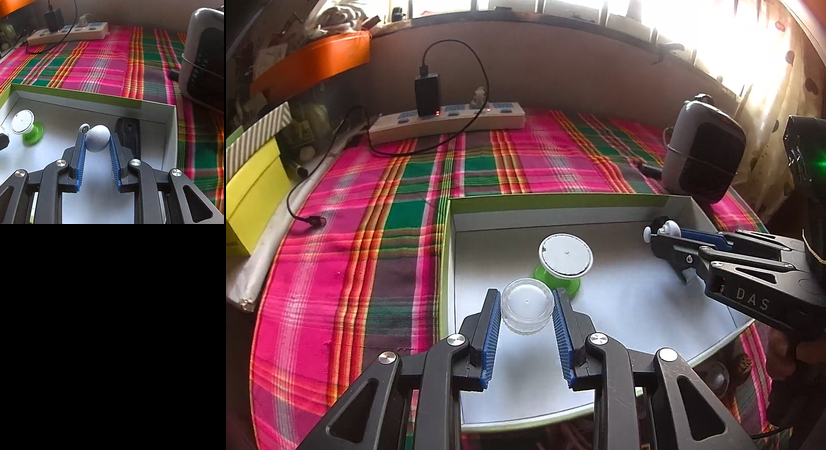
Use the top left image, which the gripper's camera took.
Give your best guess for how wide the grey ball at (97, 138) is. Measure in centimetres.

Probably around 2.0 cm.

